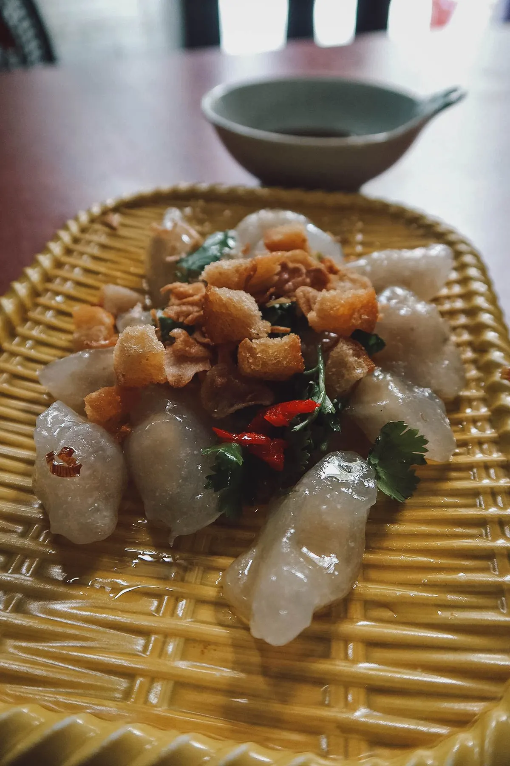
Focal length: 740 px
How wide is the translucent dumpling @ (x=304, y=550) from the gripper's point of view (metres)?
Roughly 0.023 metres.
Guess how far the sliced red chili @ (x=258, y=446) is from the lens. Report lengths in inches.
Roughly 7.4 inches.
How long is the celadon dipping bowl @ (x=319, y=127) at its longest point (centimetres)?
Roughly 11.0 centimetres.
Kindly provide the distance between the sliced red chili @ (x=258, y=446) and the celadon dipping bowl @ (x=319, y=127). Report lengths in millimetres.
Roughly 211 millimetres.
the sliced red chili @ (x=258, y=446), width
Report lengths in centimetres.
Roughly 0.6 centimetres.
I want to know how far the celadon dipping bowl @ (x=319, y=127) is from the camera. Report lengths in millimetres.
Roughly 346 millimetres.
